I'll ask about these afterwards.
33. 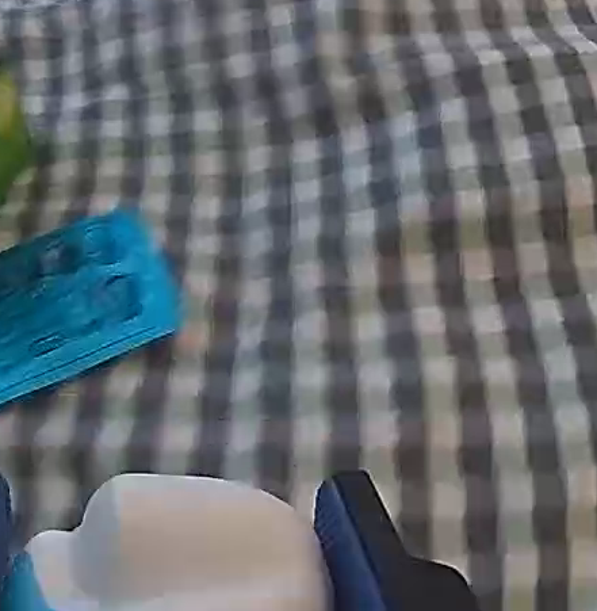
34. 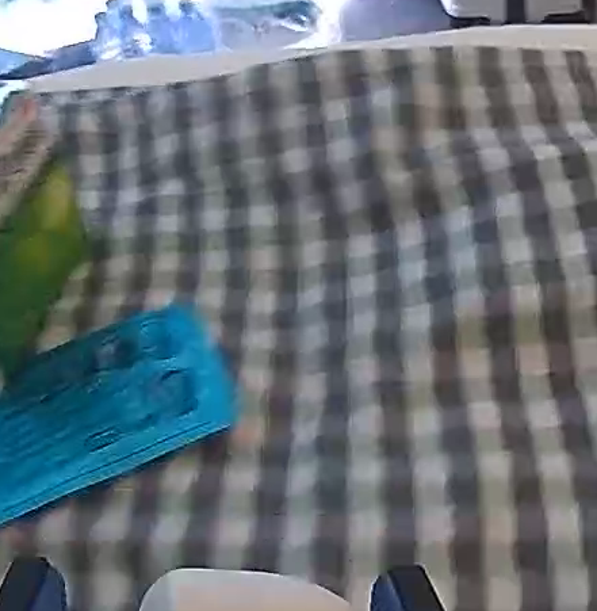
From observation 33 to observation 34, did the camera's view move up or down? Up
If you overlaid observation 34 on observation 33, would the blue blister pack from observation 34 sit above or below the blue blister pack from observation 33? Below
